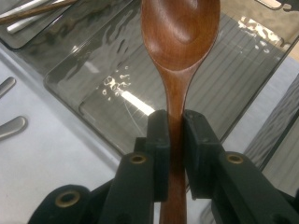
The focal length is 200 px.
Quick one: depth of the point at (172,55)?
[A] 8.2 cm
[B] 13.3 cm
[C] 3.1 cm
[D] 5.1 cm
A
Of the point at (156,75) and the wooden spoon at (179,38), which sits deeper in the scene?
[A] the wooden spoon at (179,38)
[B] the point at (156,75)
B
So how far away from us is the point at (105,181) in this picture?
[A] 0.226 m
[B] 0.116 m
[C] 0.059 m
A
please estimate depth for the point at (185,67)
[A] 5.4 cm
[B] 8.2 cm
B
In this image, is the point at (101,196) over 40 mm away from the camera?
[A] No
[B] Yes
B
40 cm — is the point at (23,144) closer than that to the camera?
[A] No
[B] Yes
B
